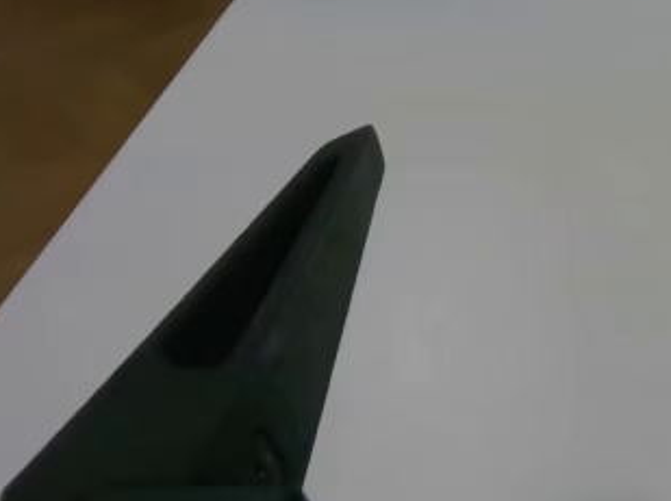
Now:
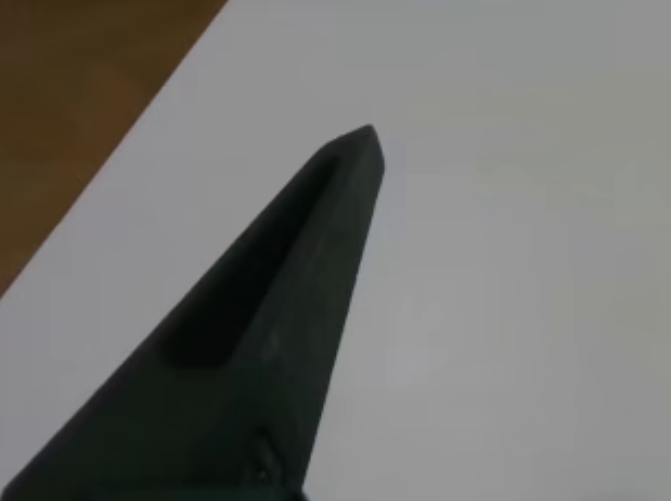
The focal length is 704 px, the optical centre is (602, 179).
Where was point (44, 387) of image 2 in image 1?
[50, 384]
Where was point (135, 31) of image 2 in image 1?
[139, 32]
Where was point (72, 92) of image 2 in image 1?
[77, 93]
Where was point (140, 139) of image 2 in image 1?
[144, 139]
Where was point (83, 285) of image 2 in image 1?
[88, 284]
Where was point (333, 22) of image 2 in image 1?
[336, 23]
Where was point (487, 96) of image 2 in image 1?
[490, 97]
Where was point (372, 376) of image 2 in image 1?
[375, 374]
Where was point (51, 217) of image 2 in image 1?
[55, 218]
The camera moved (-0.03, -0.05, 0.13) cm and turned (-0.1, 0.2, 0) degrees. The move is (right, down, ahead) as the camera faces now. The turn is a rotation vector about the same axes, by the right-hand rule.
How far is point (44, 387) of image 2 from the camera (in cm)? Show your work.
Same point in image 1: (50, 384)
Lens distortion: too large to triangulate
Depth ≈ 25.0 cm
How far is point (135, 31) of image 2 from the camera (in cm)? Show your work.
Same point in image 1: (139, 32)
Lens distortion: small
Corrected for the turn = (139, 32) rotated by (0.1, -0.2, 0) degrees = (135, 30)
Parallax in y = 30 - 31 = -1 px, too small to triangulate
Depth ≈ 178.9 cm
